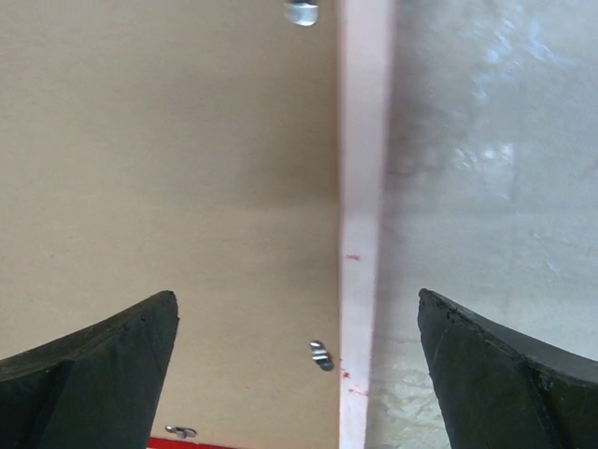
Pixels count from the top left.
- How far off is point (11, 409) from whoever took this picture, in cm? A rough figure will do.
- 6 cm
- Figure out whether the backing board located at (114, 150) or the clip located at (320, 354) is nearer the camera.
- the backing board
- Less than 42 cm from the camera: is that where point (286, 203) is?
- yes
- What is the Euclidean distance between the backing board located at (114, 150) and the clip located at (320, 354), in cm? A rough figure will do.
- 15 cm
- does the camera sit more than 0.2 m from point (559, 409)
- no
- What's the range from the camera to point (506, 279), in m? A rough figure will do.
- 0.19 m
